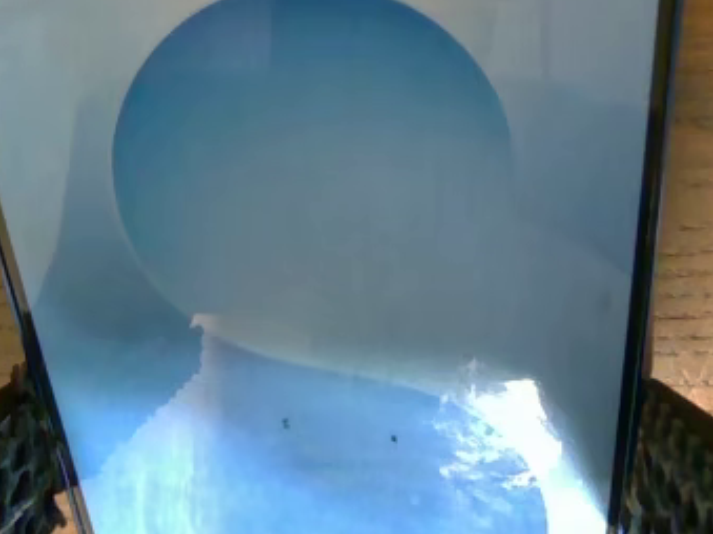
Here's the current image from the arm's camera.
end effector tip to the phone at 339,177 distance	36 mm
